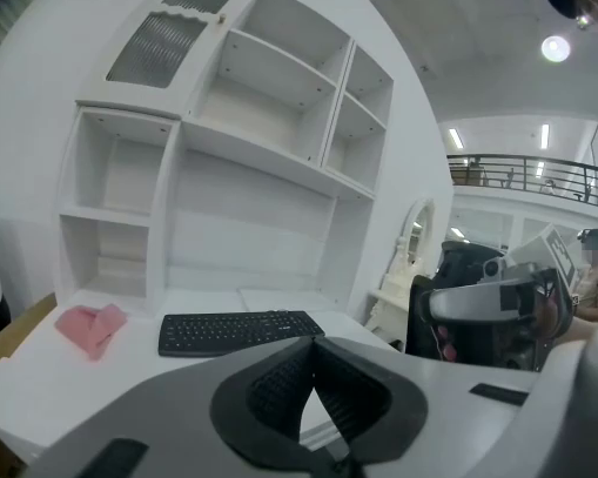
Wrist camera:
Question: how far the surface at column 450, row 207 from the surface at column 334, row 308
Answer: approx. 2189 millimetres

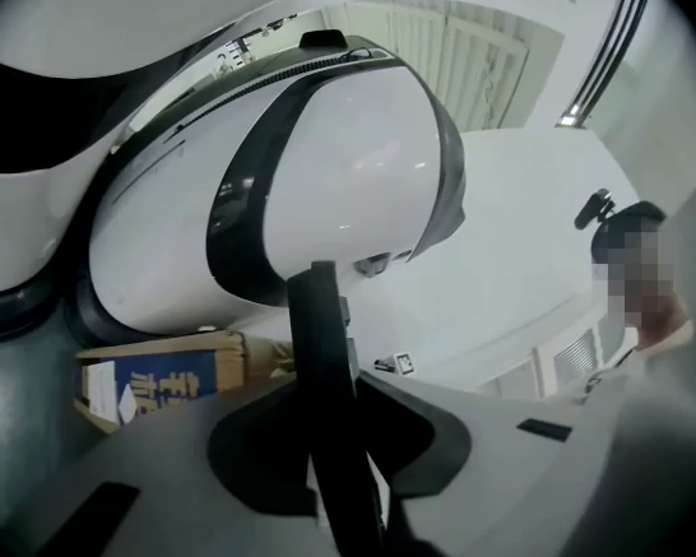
Question: how far the surface at column 293, row 103 from the surface at column 428, row 145
Answer: approx. 239 millimetres

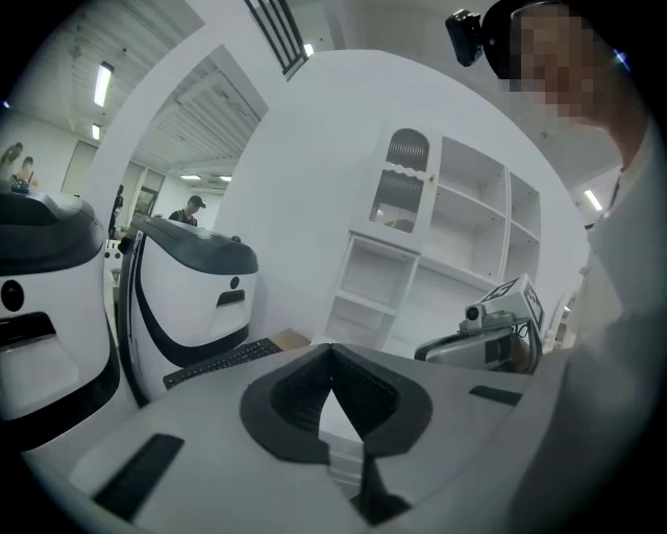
Question: how far the surface at column 353, row 267 from the surface at column 251, row 141
Answer: approx. 1413 millimetres

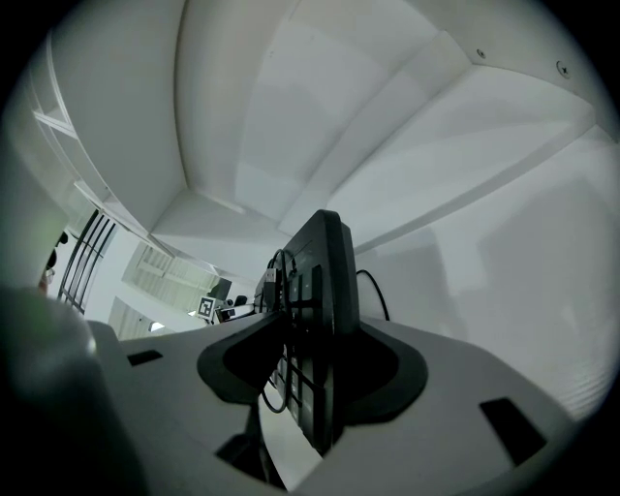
Question: how far the surface at column 198, row 363 from the surface at column 251, row 158
Answer: approx. 413 millimetres

